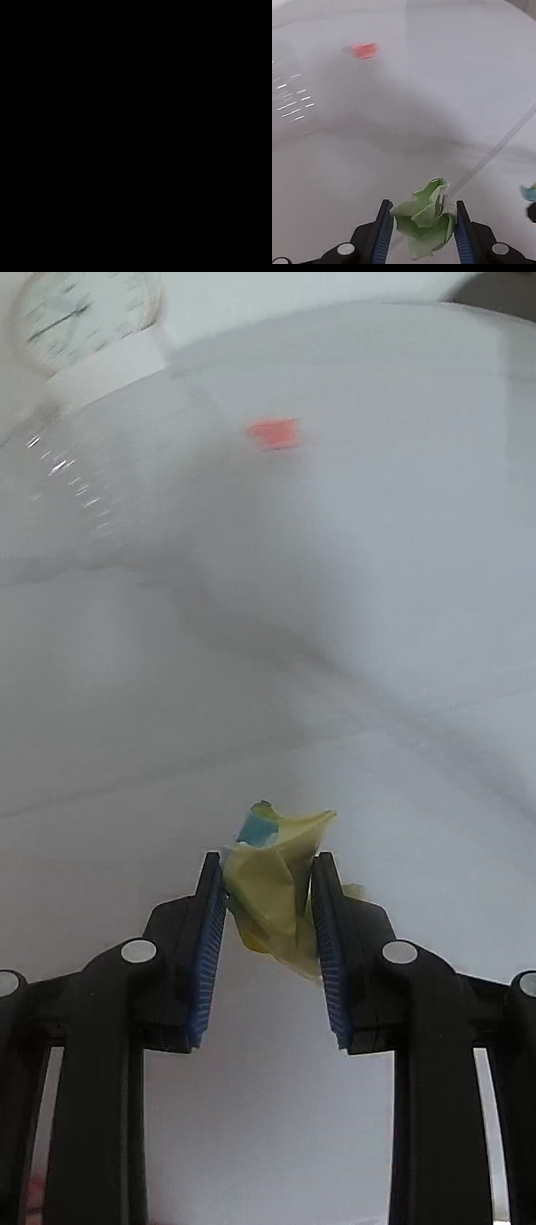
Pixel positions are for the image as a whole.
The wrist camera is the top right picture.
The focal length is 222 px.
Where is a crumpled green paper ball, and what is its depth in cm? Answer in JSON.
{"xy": [426, 222], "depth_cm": 11.6}
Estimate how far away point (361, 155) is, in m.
0.265
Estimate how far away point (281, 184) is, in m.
0.241
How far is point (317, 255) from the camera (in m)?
0.207
